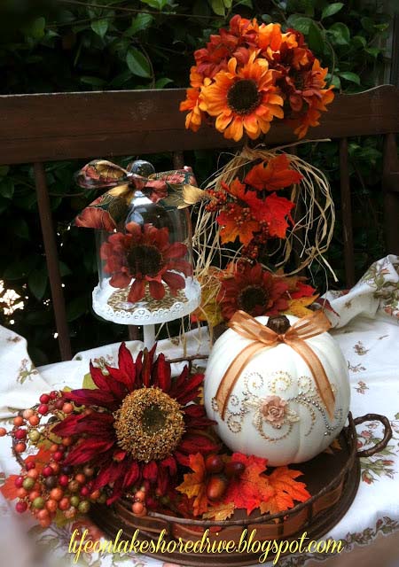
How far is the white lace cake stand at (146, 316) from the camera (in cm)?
56.9
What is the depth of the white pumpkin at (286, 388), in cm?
52.6
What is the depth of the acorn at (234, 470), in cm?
51.4
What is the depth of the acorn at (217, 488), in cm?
50.2
